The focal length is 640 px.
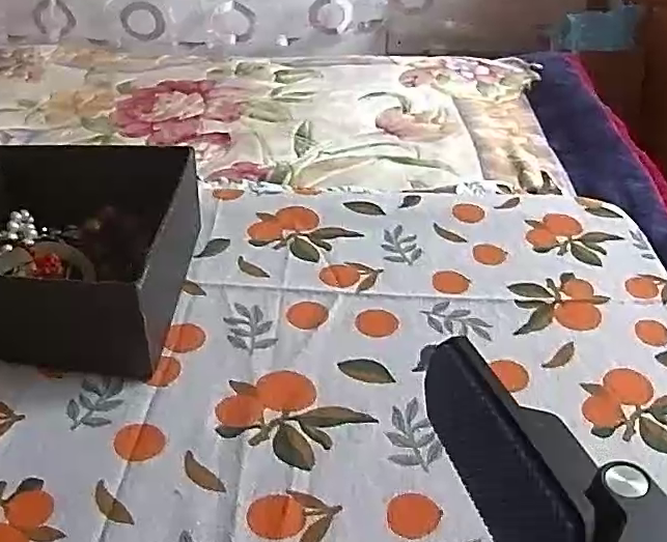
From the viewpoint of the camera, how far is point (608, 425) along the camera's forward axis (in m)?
0.271

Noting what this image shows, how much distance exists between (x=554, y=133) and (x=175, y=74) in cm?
81.6

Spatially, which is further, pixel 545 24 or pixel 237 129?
pixel 545 24

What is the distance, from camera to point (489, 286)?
349mm

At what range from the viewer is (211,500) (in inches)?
9.29

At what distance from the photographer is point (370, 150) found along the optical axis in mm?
1068

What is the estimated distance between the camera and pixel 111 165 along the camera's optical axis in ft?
1.146

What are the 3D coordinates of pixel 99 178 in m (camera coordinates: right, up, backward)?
(-0.136, 0.053, -0.352)

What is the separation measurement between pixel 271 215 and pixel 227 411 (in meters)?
0.158

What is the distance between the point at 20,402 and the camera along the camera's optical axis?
263mm

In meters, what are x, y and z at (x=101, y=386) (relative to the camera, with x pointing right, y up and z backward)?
(-0.104, -0.055, -0.279)

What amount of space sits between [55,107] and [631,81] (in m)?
1.596

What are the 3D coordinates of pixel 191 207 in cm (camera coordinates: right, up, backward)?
(-7.9, 3.5, -34.9)

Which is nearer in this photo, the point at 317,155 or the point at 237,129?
the point at 317,155

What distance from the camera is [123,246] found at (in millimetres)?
335

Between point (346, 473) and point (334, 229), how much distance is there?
0.174 meters

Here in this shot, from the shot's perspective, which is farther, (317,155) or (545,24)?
(545,24)

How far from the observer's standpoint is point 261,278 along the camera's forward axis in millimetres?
349

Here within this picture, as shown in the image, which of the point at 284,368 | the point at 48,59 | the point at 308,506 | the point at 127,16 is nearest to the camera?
the point at 308,506

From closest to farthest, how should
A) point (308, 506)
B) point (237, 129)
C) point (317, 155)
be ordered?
point (308, 506) → point (317, 155) → point (237, 129)

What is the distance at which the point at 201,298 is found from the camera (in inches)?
13.12

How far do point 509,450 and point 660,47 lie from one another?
1.915 metres

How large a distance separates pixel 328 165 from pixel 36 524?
2.811 feet
